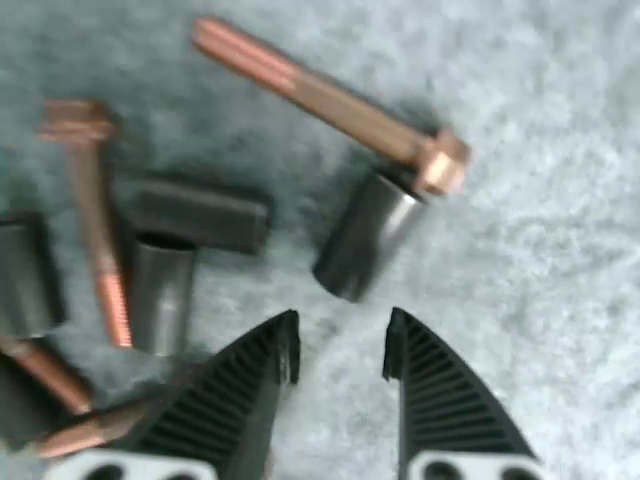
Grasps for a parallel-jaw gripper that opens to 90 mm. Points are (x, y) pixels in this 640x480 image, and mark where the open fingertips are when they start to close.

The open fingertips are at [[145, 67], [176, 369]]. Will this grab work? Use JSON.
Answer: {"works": true}

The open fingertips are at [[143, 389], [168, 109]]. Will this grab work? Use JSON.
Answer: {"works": true}

